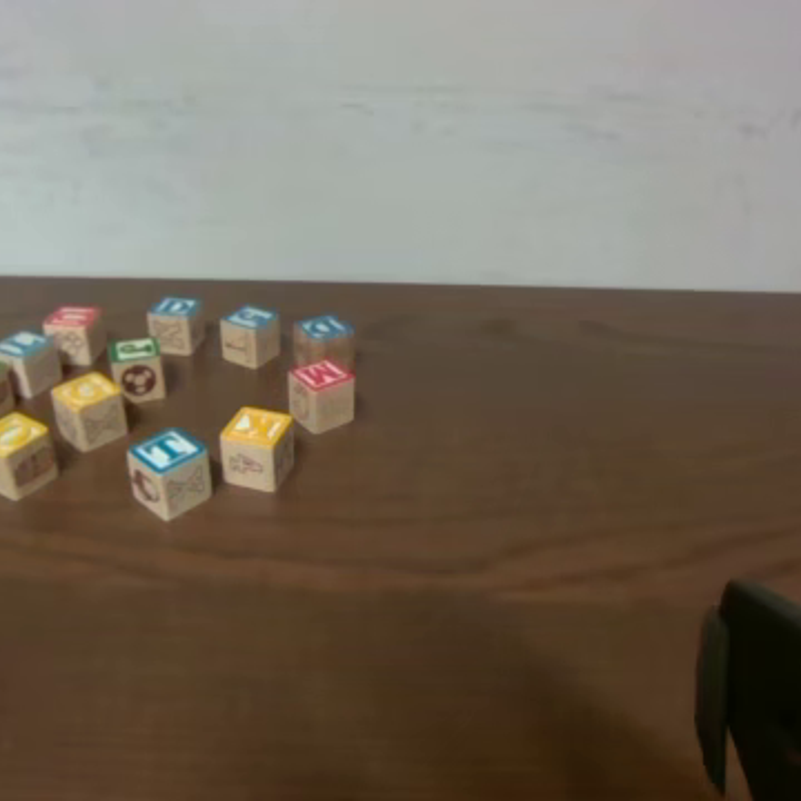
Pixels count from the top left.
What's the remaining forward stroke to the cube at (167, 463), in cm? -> 23.3 cm
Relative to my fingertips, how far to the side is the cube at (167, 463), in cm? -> left: 8.1 cm
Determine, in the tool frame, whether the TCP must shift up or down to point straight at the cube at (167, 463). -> down
